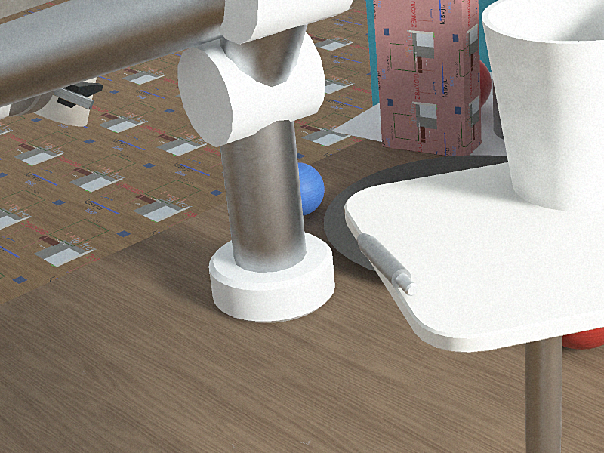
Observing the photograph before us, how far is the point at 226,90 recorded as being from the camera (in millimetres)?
842

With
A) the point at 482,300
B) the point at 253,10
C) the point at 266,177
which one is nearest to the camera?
the point at 482,300

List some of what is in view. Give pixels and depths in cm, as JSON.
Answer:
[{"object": "plug", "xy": [386, 263], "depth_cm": 49.4}]

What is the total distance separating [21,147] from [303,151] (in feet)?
2.691

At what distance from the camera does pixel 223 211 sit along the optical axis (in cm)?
111.6

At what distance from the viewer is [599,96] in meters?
0.505

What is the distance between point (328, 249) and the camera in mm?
957

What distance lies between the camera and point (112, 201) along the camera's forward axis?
10.022 feet

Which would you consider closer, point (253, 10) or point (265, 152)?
point (253, 10)

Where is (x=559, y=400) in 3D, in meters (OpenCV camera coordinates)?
(0.119, 0.080, 0.561)

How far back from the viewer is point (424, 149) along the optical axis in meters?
1.192

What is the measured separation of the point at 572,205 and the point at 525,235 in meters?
0.031

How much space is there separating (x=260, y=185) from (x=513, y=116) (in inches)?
15.18

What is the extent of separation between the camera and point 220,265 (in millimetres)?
946

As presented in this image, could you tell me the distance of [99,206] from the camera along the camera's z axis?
3.033 metres

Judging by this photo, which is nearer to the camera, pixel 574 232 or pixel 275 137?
pixel 574 232

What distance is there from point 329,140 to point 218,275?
2376mm

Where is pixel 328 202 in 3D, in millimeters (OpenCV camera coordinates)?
(24, -22, 1113)
